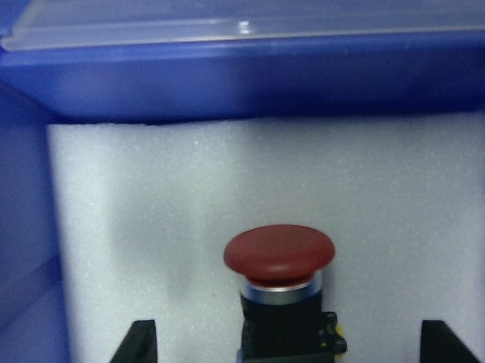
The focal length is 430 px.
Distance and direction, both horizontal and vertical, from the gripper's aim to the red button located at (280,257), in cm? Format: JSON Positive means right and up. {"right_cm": -0.5, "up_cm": 3.2}
